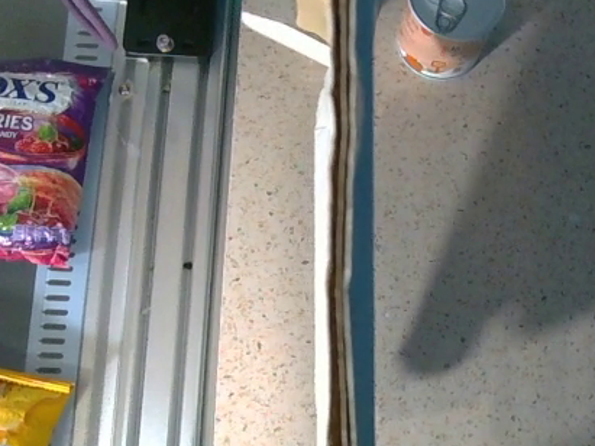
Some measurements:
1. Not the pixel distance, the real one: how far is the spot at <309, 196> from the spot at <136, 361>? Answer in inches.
7.2 in
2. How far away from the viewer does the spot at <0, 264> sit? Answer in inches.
18.0 in
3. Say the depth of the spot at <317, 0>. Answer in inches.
17.1 in
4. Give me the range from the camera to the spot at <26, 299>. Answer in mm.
451 mm
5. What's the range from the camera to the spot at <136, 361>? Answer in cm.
43.5 cm
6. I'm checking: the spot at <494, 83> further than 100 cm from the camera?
no
